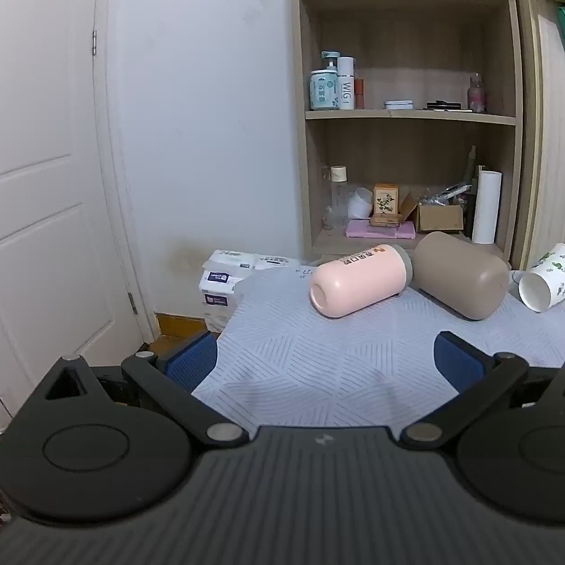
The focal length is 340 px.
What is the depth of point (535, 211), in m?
0.60
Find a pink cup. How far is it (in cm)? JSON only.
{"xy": [346, 284], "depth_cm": 34.8}
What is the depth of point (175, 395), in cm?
7.0
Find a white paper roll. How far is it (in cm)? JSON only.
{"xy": [490, 180], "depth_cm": 70.8}
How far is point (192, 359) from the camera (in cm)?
11.5
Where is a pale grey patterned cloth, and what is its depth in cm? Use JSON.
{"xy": [291, 364], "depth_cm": 29.9}
